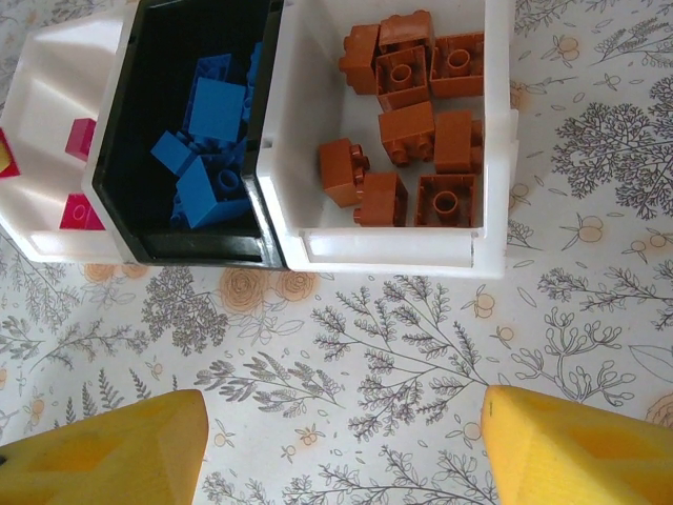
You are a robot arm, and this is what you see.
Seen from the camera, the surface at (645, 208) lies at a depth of 21 centimetres.
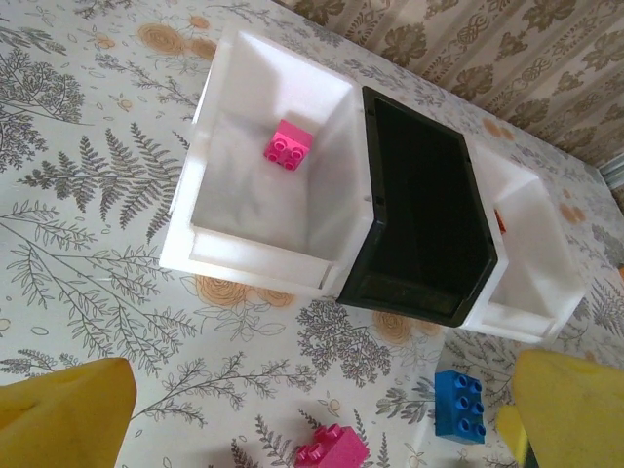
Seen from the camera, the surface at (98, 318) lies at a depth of 22 centimetres.
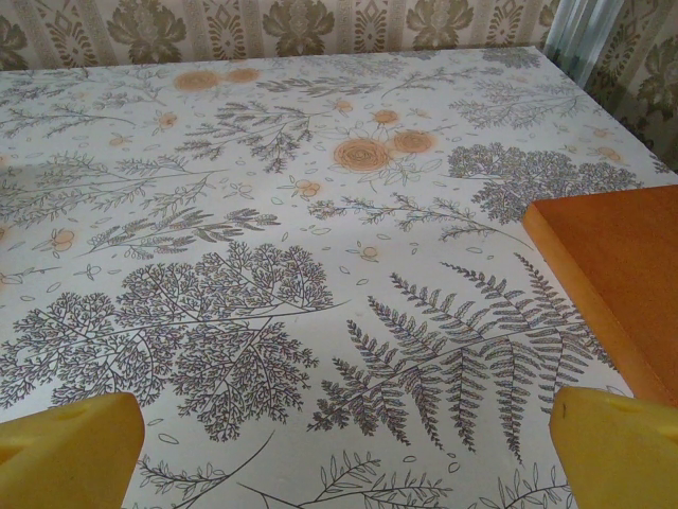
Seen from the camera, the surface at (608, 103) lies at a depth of 42 centimetres.
